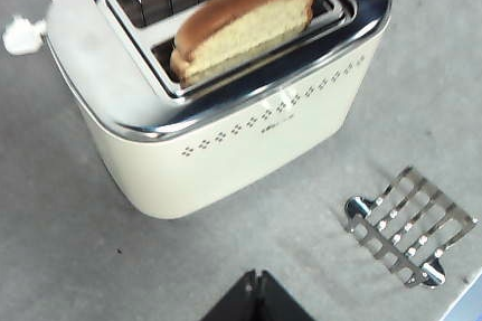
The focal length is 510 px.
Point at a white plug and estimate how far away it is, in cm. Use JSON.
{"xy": [22, 36], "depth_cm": 54.6}
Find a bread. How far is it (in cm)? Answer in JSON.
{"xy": [249, 19], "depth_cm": 33.9}
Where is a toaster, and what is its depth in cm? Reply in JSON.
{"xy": [179, 145], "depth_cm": 34.7}
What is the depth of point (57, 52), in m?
0.351
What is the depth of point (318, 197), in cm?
51.7
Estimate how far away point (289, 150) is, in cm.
48.2
